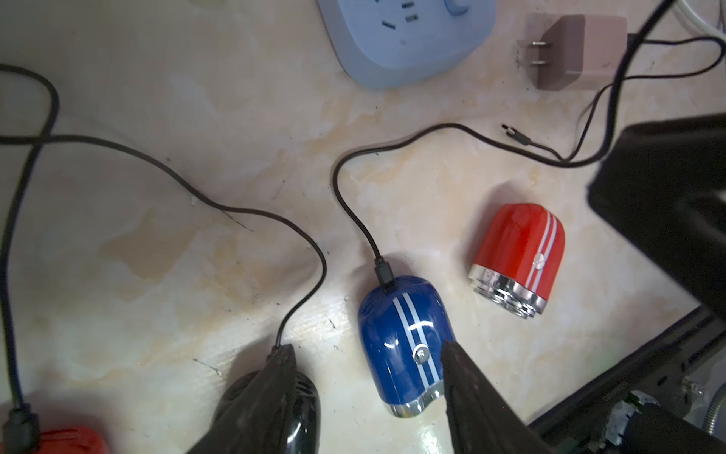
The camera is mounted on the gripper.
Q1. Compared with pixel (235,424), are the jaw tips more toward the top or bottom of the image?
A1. top

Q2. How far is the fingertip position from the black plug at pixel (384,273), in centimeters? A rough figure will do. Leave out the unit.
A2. 6

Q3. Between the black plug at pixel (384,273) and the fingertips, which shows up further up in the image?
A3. the black plug at pixel (384,273)

